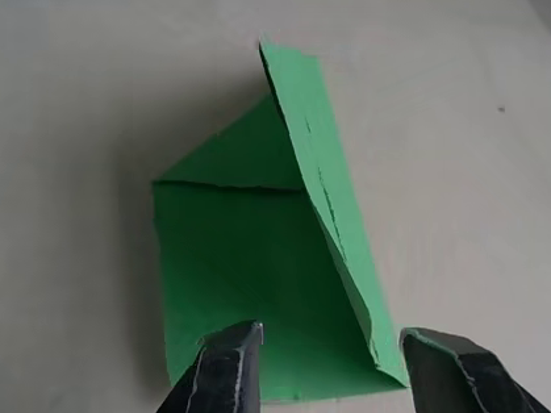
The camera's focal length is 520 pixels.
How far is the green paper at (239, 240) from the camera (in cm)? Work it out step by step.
Real size ≈ 6.5 cm
Endpoints: (162, 261), (358, 208)
Size in the image = sqrt((358 - 162)^2 + (261 - 208)^2) = 203 px
Depth = focal length * real size / size in the image = 520 * 6.5 / 203 = 16.7 cm
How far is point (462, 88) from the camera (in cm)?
22.0
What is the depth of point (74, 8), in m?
0.182
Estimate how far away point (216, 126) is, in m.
0.175
